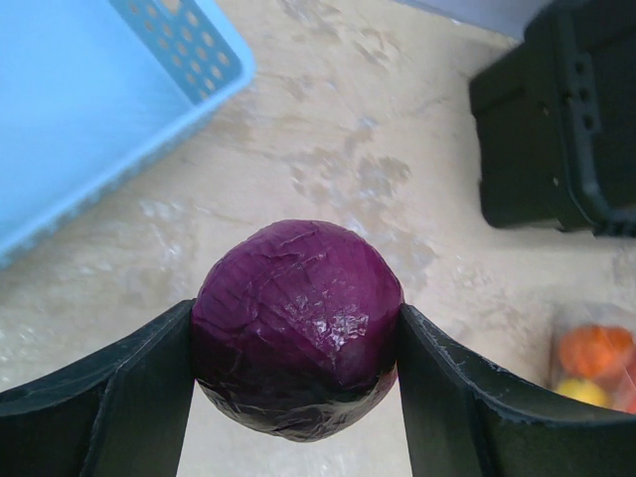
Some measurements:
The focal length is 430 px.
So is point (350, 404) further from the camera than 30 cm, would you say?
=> No.
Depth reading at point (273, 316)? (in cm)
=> Around 11.6 cm.
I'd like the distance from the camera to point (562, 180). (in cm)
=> Around 35.3 cm.
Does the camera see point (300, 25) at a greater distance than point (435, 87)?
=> No.
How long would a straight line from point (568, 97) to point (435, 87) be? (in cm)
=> Around 13.5 cm.
